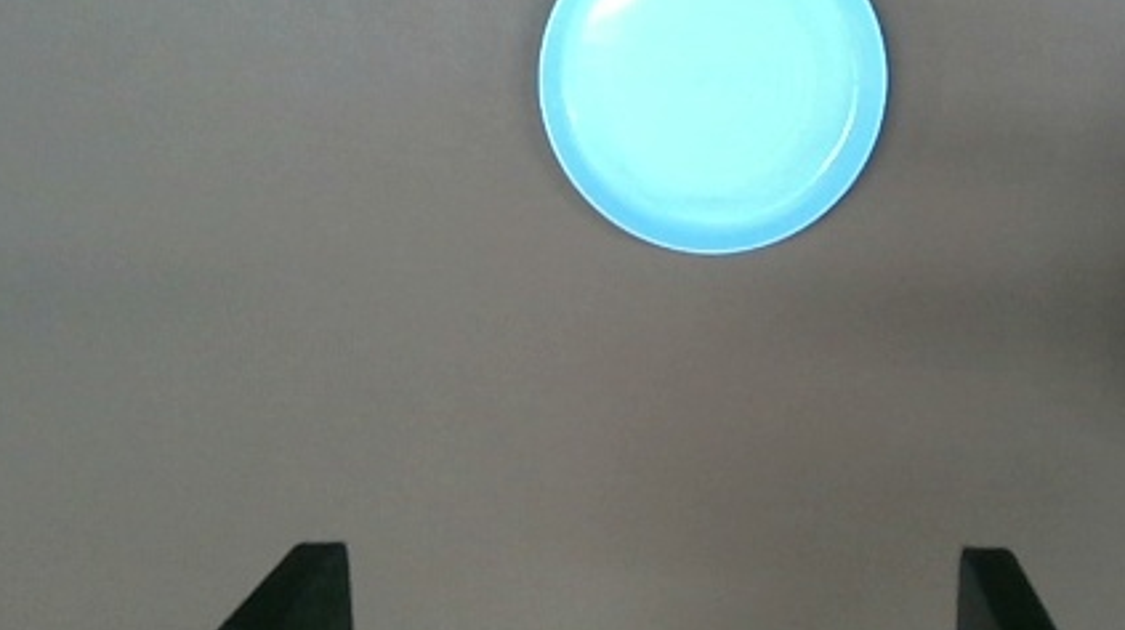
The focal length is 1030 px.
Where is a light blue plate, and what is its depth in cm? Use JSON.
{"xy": [714, 59], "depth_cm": 56.3}
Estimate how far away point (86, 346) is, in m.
0.597
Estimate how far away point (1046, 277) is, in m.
0.589
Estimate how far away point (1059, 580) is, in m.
0.622
